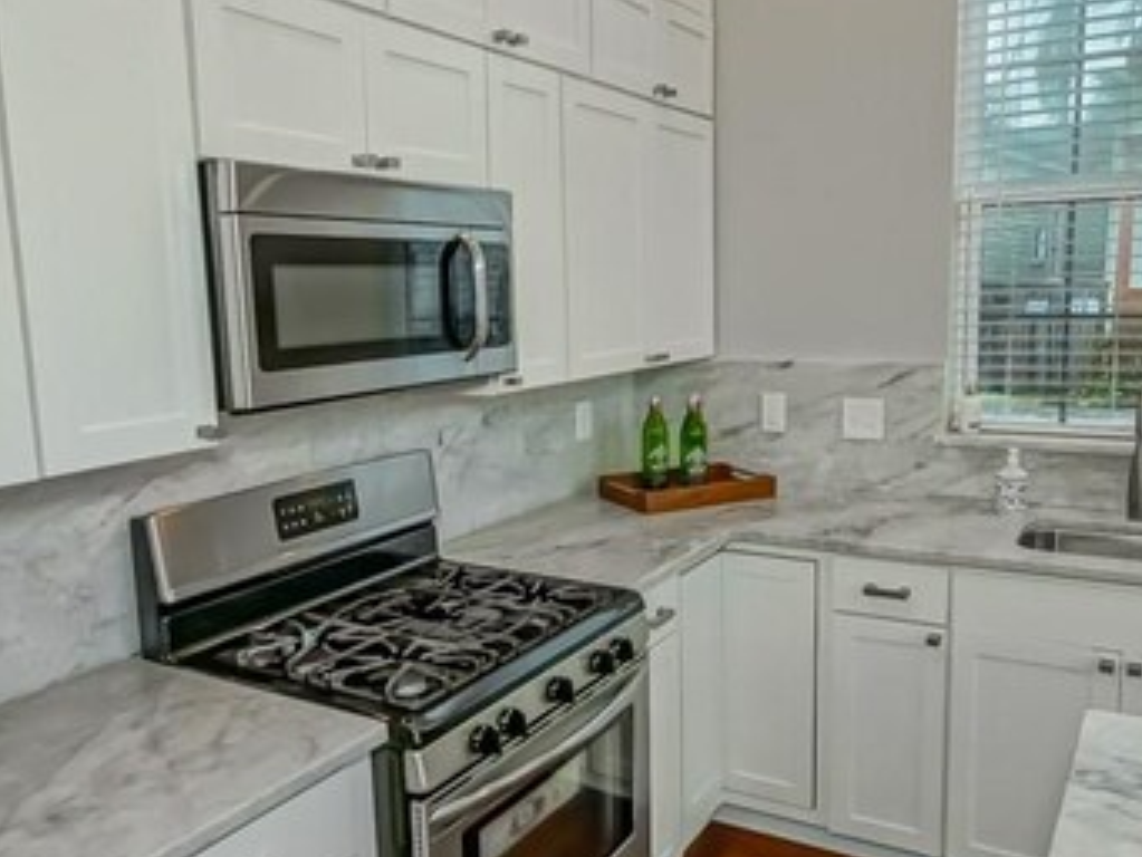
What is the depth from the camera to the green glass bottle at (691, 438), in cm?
315.0
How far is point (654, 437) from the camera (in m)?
3.084
